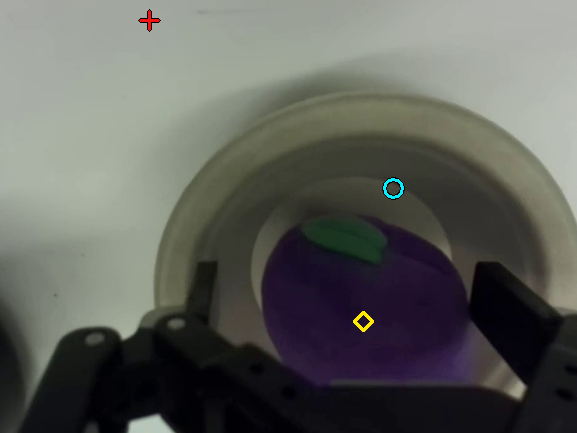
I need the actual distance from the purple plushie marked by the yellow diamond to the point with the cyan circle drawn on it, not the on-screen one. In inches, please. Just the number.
3
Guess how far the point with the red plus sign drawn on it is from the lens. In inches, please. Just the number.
7
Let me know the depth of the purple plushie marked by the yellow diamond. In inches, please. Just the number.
6
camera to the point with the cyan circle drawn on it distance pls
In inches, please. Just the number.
8
